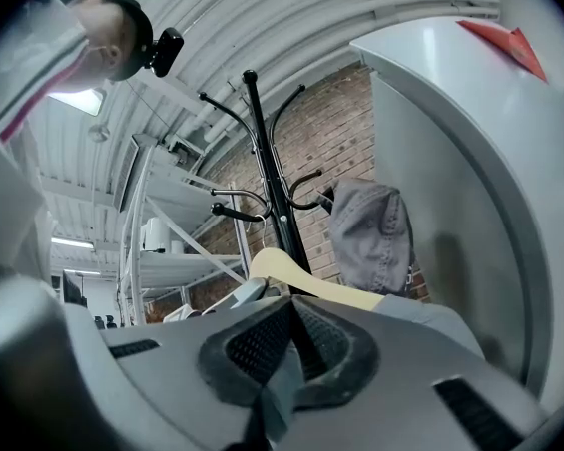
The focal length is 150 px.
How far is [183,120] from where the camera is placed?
50.32 inches

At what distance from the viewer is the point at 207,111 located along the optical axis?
0.962m

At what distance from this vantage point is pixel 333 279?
0.706 m

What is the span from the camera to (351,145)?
751 mm

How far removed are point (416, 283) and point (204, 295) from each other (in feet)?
5.256

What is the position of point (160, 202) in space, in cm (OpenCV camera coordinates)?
(-80.3, -15.2, 84.6)

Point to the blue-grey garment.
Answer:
[423, 312]

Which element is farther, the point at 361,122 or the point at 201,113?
the point at 201,113

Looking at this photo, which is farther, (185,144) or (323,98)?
(185,144)

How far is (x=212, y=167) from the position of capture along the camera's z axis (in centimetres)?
156.0

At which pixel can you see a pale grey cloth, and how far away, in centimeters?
(369, 229), 17.8 centimeters

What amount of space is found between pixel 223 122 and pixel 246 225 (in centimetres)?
91.0

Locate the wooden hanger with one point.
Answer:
(300, 280)

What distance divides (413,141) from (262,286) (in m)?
0.352

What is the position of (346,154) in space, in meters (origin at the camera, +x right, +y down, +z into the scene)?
(0.363, -0.406, 0.760)

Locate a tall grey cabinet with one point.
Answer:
[488,172]

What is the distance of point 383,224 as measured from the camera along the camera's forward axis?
17.4 cm

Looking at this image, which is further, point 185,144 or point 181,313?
point 185,144

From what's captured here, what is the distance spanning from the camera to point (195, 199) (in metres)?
0.956

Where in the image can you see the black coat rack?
[270,172]

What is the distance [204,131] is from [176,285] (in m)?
1.585

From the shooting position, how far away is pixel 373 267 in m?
0.163
